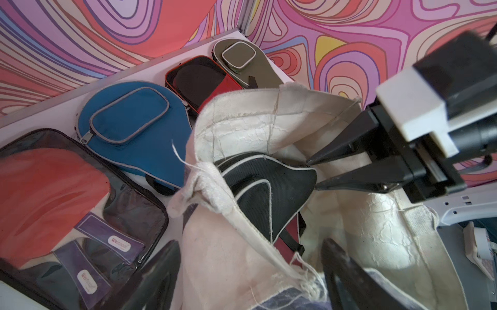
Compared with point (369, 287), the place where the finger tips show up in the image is higher.
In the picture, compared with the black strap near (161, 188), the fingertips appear lower.
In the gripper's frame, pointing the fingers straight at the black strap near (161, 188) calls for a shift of 177 mm left and 131 mm down.
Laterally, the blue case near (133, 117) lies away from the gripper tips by 242 mm left.
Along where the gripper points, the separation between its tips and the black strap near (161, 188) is 219 mm.
